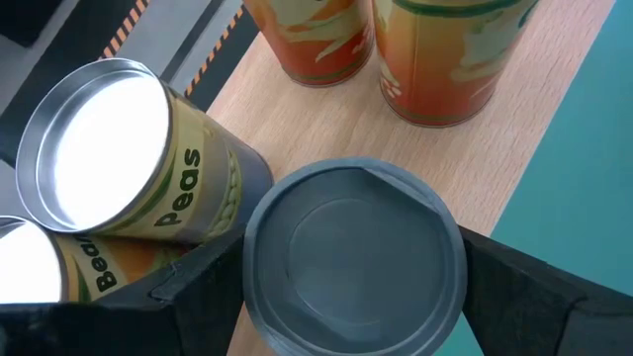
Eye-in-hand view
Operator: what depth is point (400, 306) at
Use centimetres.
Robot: 9.1 cm
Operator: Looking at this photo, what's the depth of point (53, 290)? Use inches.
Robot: 4.0 in
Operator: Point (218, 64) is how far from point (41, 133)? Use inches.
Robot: 58.7 in
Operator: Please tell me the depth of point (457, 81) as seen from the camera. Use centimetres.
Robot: 14.0 cm
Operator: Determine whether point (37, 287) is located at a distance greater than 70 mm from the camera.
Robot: yes
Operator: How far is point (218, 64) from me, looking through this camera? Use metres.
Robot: 1.478 m
